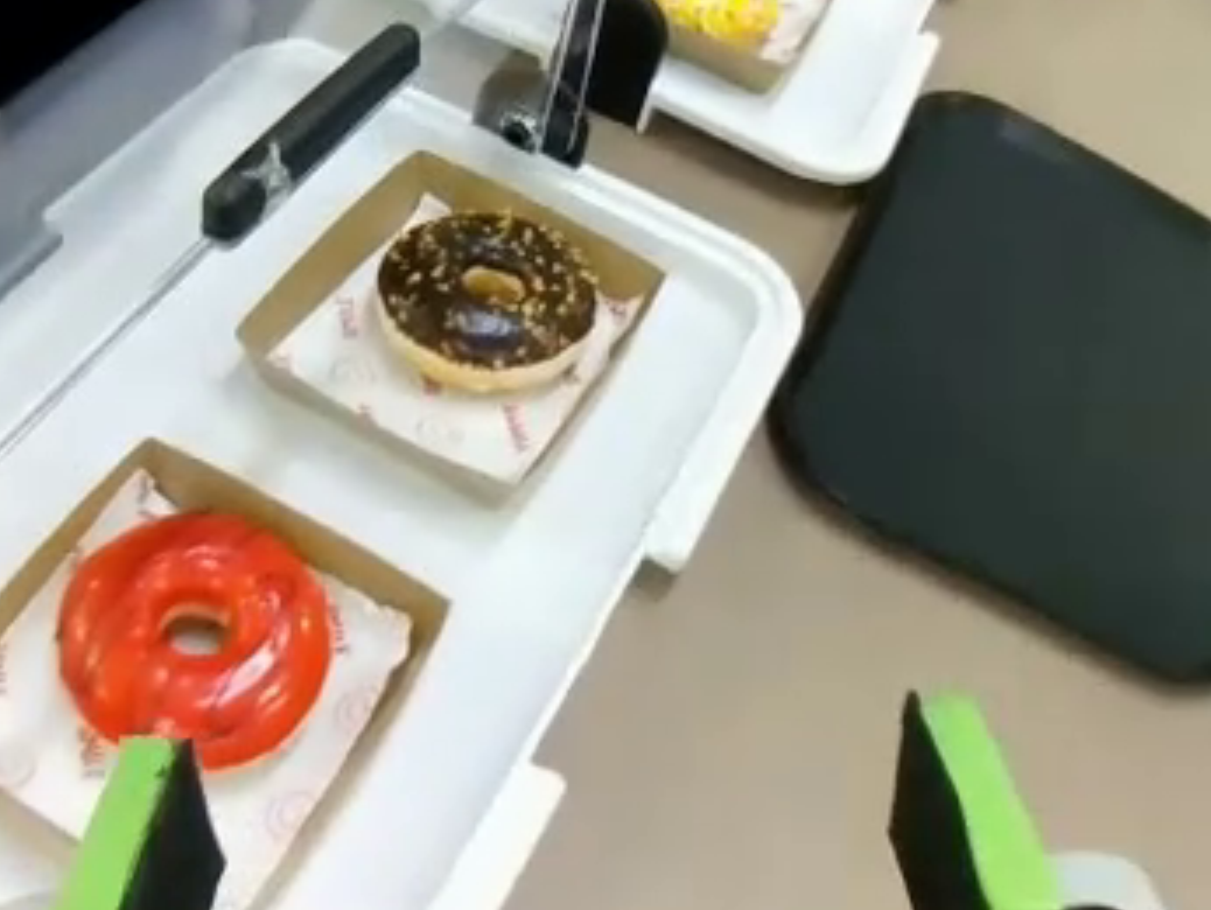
true width of the nut donut at (491, 295) ... 92 mm
the nut donut at (491, 295) or the red-glazed donut at (201, 565) in front ... The red-glazed donut
